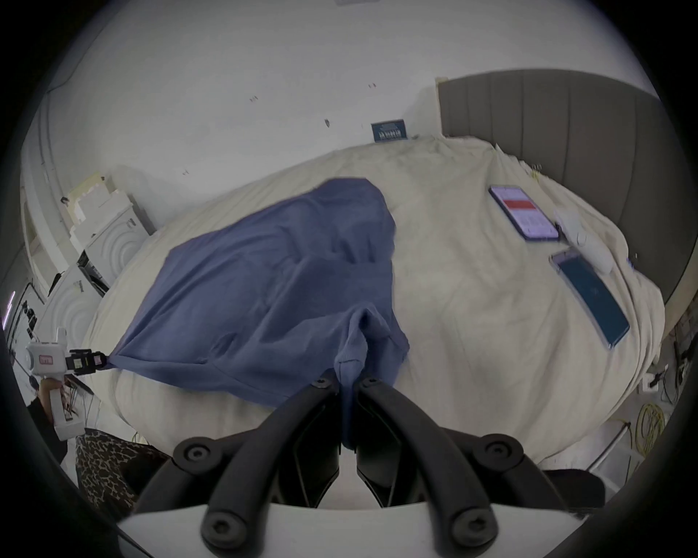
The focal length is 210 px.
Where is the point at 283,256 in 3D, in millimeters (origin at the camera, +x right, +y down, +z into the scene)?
(-105, -37, 318)

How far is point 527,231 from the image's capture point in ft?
0.740

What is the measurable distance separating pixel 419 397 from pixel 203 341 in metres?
0.277

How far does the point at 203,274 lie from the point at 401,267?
0.360m

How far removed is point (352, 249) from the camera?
285 millimetres

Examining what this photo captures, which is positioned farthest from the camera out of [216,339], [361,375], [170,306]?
[170,306]

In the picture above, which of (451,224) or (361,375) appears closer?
(361,375)

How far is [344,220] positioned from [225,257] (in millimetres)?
241

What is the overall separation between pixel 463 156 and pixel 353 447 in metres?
0.669

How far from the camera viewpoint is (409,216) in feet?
1.038

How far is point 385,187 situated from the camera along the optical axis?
41.4cm

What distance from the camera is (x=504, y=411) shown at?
0.378 ft

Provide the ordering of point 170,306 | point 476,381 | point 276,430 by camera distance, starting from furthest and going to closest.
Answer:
point 170,306
point 476,381
point 276,430

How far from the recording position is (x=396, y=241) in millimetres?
284

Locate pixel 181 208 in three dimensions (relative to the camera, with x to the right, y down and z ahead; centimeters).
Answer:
(-123.1, -52.4, 112.8)

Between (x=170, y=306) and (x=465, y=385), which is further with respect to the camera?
(x=170, y=306)

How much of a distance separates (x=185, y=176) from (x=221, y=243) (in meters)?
1.157

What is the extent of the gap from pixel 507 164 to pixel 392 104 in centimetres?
78.2

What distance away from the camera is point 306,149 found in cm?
96.8

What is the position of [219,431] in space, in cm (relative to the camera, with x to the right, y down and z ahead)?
(-14.4, 16.8, 15.7)

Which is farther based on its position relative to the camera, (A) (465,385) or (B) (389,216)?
(B) (389,216)

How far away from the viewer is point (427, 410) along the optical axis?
140 millimetres

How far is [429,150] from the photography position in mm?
560
